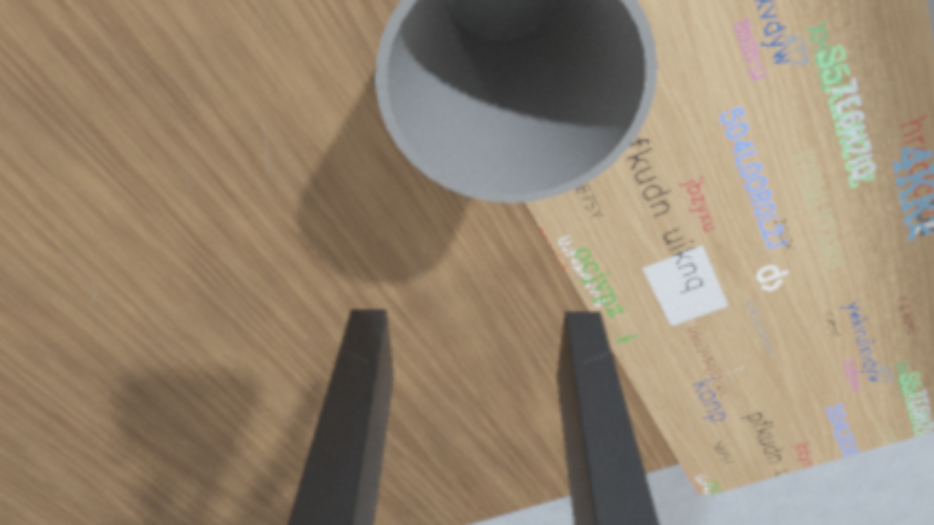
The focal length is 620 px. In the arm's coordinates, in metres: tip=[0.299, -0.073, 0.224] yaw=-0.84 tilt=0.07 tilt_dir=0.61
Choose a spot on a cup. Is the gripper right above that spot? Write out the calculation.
Cup: at (515, 65)
Going straight down, the gripper lands at: (474, 21)
Offset right in the picture ~ 0.016 m
Offset up in the picture ~ -0.010 m
Picture right, in the arm's axes = (cos(yaw), sin(yaw)) = (cos(-0.84), sin(-0.84)) = (0.667, -0.745)
Picture up, in the arm's axes = (-sin(yaw), cos(yaw)) = (0.745, 0.667)
Move = offset right * picture right + offset up * picture up = 0.016 * (0.667, -0.745) + (-0.010) * (0.745, 0.667) = (0.003, -0.019) m
New position = tip + move = (0.299, -0.073) + (0.003, -0.019) = (0.302, -0.092) m
Distance to move = sqrt(0.003**2 + (-0.019)**2) = 0.019 m
Lined up (within 0.02 m)? 0.019 < 0.02, so yes
